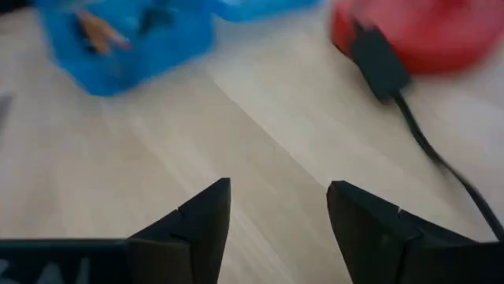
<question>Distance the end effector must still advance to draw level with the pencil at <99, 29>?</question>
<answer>192 millimetres</answer>
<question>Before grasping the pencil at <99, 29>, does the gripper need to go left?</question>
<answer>yes</answer>
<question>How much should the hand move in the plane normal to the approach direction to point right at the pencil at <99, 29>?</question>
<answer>left: 173 millimetres; up: 74 millimetres</answer>
